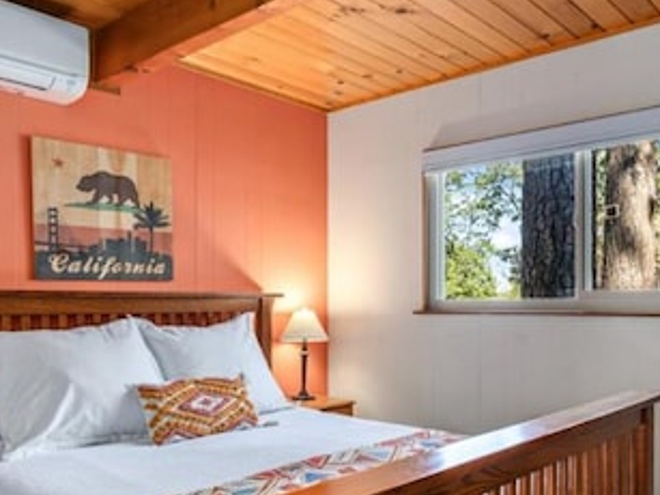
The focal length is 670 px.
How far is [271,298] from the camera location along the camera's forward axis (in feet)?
11.6

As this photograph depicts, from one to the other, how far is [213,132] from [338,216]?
82 cm

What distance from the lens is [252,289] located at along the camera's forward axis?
357 centimetres

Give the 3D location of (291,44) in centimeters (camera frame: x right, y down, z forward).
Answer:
(-15, -87, 306)

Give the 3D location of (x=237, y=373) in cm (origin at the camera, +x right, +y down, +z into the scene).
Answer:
(-37, 53, 284)

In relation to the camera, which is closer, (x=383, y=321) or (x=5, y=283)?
(x=5, y=283)

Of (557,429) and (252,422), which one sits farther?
(252,422)

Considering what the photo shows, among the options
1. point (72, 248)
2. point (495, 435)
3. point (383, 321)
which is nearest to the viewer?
point (495, 435)

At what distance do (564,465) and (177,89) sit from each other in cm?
254

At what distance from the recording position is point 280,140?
3.75 meters

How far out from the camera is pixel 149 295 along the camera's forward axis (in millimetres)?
3101

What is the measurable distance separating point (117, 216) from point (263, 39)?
991mm

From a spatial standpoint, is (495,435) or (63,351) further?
(63,351)

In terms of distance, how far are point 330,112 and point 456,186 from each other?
0.98 meters

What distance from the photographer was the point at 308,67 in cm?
333

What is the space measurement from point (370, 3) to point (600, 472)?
1.88 m

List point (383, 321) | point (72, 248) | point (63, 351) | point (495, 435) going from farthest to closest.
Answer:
point (383, 321), point (72, 248), point (63, 351), point (495, 435)

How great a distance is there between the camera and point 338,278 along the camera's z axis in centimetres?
384

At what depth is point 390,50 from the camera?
3.07 m

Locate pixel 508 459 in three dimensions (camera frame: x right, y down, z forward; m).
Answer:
(0.38, 0.45, 1.36)

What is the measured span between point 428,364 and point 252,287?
1.00 m

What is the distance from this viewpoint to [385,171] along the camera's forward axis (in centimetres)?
364

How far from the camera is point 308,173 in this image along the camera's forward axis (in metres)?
3.86
